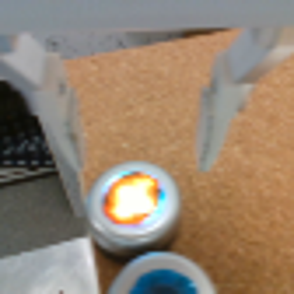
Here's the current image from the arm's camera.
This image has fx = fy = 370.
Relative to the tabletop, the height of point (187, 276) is 1.5 in.
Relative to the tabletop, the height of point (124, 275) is 1.5 in.
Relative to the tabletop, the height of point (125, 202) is 1.7 in.
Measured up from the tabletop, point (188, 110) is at 0.0 in.
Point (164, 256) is 1.5 in above the tabletop.
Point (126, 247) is 1.2 in above the tabletop.
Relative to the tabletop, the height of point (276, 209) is 0.0 in.
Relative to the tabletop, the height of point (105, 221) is 1.5 in.
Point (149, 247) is 1.0 in above the tabletop.
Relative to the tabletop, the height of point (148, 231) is 1.4 in.
